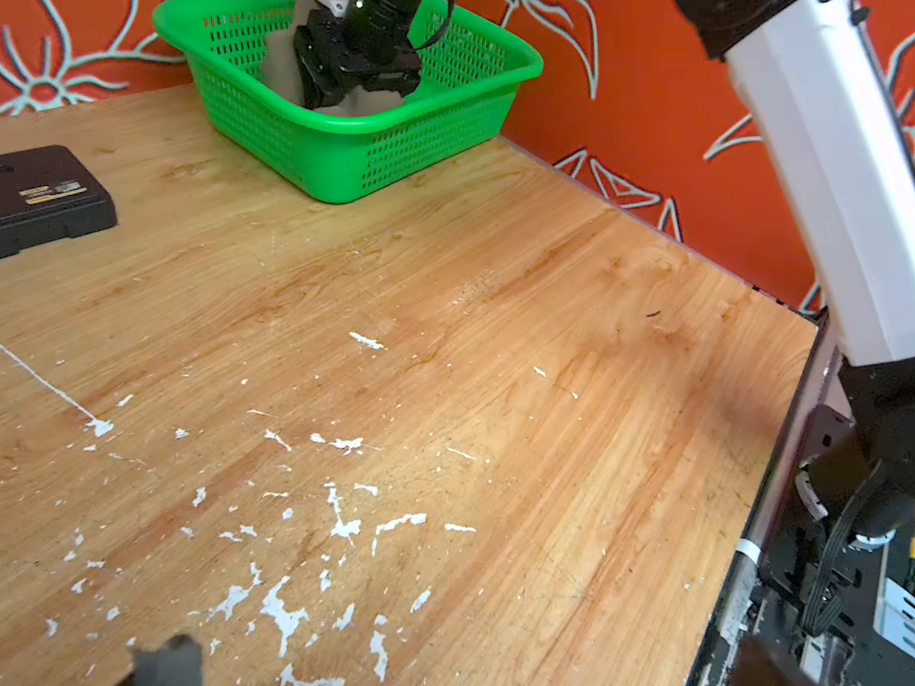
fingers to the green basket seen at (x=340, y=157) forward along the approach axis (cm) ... 42.9
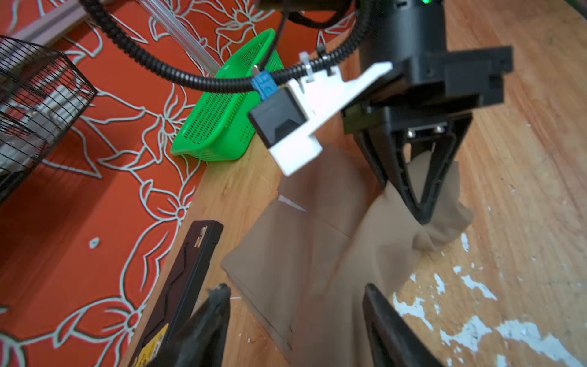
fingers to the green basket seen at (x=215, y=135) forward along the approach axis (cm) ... 34.1
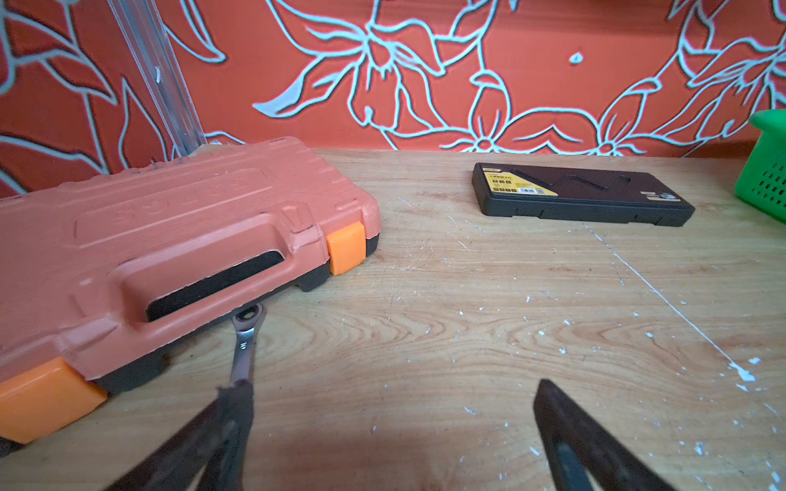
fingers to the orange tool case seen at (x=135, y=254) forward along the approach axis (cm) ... 8.8
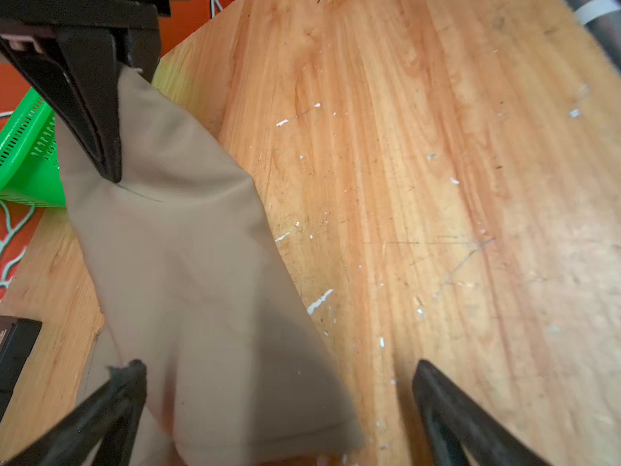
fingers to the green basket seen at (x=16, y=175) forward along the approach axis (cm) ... 24.4
